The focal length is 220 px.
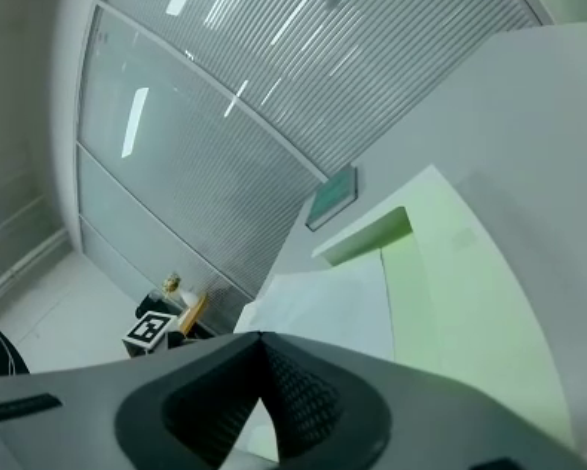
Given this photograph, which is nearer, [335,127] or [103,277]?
[335,127]

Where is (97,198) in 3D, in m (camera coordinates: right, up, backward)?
(-1.788, 0.323, -1.599)

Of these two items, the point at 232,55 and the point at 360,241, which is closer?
the point at 360,241

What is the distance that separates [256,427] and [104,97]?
1.766 metres

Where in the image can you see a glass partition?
(240, 43)

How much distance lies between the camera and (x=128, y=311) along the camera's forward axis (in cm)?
272.5

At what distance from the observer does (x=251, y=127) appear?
938 millimetres

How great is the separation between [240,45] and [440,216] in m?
0.976

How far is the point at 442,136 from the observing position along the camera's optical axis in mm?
418

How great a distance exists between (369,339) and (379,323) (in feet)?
0.074

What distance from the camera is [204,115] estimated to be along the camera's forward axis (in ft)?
3.114

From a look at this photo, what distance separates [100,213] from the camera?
5.652 ft

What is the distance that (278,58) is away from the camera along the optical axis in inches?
28.81

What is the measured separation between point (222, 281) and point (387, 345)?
1.687 m

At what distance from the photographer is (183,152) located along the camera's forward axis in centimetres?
110.9

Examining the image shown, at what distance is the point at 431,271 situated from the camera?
0.168 metres

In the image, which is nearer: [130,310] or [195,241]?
[195,241]

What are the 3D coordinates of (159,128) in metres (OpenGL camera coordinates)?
(-0.739, 0.596, -1.047)
